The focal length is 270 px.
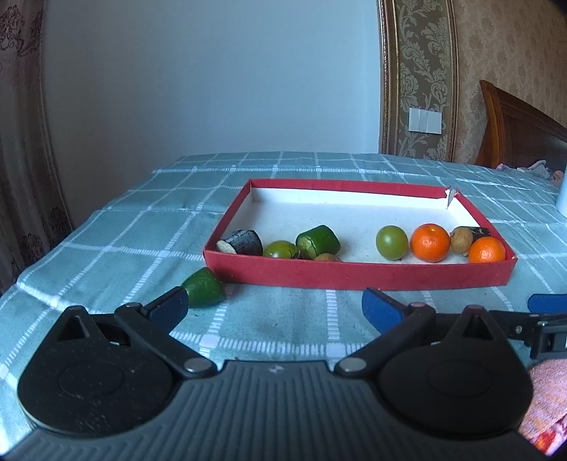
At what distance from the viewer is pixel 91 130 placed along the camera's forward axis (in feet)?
2.400

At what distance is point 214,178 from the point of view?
1.671 ft

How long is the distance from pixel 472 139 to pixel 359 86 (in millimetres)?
678

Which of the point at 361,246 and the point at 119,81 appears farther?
the point at 119,81

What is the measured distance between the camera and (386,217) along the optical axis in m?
0.332

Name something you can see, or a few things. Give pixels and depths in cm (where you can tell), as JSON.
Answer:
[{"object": "wooden headboard", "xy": [517, 131]}, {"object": "round green fruit", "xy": [391, 243], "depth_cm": 23.9}, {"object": "shallow red box", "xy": [354, 275], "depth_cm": 20.6}]

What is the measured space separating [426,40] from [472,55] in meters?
0.371

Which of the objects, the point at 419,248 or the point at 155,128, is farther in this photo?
the point at 155,128

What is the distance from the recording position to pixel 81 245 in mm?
293

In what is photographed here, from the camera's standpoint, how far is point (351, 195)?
365 mm

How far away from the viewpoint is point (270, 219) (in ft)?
1.101

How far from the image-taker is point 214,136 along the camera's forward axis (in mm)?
837

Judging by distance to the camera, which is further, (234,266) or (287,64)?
(287,64)

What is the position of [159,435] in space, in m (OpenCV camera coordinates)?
(-0.022, 0.040, 0.034)

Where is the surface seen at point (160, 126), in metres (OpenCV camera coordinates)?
(-0.388, -0.333, 0.789)

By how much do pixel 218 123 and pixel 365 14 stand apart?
669 millimetres

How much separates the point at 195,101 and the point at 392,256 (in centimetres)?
78.6

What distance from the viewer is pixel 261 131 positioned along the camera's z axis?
851 millimetres
